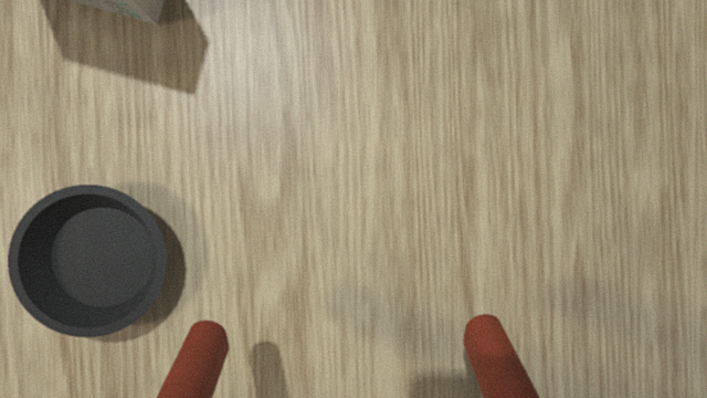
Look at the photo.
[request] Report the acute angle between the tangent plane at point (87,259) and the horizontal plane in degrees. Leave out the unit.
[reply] 0
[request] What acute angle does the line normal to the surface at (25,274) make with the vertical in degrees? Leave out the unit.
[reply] 62
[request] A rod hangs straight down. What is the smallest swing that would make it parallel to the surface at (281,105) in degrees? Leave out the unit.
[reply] 90
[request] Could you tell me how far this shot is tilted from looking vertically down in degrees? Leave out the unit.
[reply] 3
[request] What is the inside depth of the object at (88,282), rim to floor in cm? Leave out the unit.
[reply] 1
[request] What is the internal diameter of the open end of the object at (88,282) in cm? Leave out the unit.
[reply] 5
